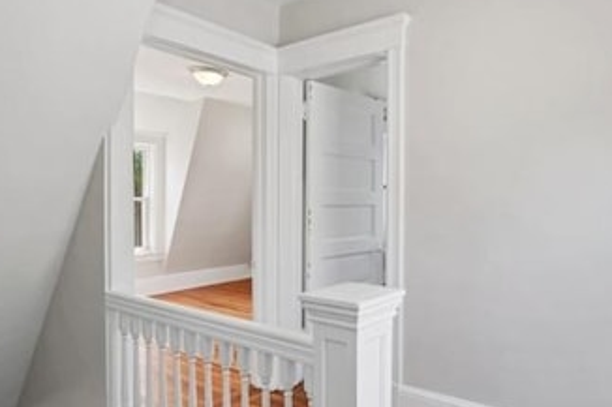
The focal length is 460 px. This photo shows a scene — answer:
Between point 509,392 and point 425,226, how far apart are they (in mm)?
895

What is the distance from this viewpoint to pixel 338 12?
2702 mm

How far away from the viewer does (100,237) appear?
2.43 m

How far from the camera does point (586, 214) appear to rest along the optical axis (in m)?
1.69

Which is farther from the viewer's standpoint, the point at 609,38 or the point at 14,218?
the point at 14,218

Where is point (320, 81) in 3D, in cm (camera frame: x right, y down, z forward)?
(14, -84, 325)

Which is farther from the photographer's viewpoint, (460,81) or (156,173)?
(156,173)

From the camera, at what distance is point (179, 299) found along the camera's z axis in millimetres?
5944

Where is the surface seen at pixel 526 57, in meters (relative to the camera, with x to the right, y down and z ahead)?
(0.99, -0.66, 1.88)

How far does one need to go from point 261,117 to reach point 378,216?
1159 millimetres

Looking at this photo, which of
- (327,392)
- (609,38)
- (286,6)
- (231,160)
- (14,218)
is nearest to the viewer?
(327,392)

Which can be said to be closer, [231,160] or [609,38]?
[609,38]

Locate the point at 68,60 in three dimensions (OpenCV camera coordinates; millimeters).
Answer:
(-833, -530, 2003)

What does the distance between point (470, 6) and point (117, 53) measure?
1539 millimetres

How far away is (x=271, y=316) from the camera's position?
299 centimetres

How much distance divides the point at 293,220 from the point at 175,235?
142 inches

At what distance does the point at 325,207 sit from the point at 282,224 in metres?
0.30

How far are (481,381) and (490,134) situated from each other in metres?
1.19

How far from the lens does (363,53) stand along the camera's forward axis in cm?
252

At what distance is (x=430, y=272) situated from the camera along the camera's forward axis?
2241 mm

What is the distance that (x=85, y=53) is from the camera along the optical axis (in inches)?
79.2

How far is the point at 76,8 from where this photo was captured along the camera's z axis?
187cm

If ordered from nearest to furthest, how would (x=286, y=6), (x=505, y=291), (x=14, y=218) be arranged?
(x=505, y=291) < (x=14, y=218) < (x=286, y=6)
